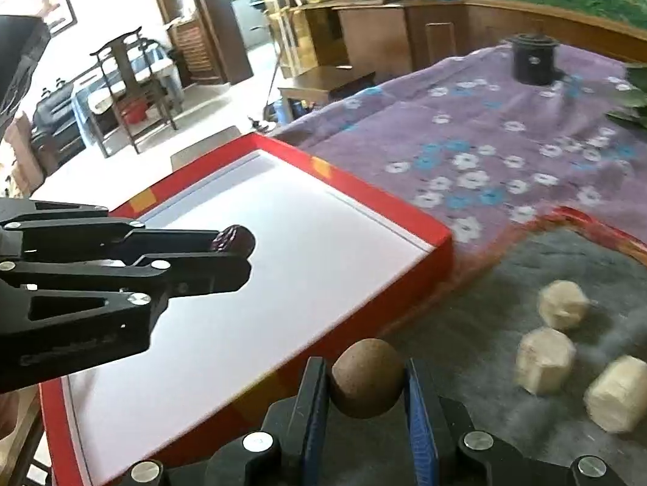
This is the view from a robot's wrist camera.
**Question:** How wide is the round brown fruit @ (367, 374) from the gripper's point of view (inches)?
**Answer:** 1.0 inches.

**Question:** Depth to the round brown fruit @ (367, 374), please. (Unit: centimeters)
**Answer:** 10.8 centimeters.

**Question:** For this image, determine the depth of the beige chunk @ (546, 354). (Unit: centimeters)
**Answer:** 15.6 centimeters.

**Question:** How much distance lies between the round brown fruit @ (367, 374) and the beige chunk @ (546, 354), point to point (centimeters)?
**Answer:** 9.7 centimeters.

